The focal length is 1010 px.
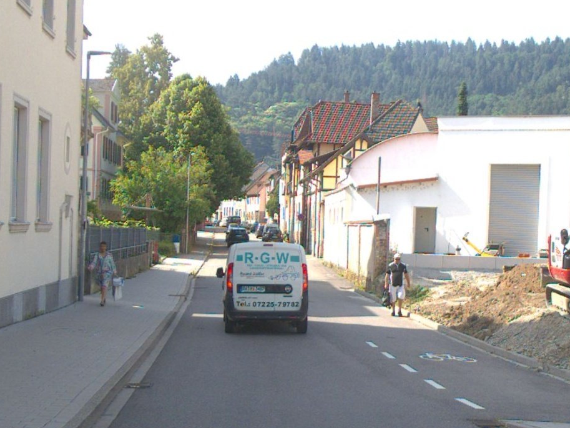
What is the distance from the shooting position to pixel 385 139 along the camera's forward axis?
196 ft

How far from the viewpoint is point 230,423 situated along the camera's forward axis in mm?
9491

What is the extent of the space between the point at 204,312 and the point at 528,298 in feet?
28.3

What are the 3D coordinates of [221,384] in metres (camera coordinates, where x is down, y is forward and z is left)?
(2.07, 12.77, 0.80)

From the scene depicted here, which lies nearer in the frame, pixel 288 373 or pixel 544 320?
pixel 288 373

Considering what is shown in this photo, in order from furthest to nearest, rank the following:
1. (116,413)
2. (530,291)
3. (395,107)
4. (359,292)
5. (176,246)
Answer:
1. (395,107)
2. (176,246)
3. (359,292)
4. (530,291)
5. (116,413)

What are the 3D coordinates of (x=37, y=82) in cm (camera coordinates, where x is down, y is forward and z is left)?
(-256, 2100, 508)

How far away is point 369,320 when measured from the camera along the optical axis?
25.8 metres

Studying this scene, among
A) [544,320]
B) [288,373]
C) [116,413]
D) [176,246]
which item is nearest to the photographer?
[116,413]

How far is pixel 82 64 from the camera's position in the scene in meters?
26.7

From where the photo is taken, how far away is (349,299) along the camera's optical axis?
34171mm

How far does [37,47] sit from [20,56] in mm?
1439

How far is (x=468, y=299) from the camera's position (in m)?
30.2

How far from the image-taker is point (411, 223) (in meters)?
46.6

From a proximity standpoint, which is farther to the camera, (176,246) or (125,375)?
(176,246)

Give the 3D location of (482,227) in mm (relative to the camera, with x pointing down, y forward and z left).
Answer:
(576, 45089, -8880)

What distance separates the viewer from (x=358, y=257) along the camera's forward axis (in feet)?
136

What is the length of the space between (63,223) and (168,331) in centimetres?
463

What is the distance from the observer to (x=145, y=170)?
77134 millimetres

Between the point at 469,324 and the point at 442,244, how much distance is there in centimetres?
2279

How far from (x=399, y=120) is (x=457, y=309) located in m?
45.3

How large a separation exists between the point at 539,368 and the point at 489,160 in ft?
97.6

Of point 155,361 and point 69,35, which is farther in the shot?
point 69,35
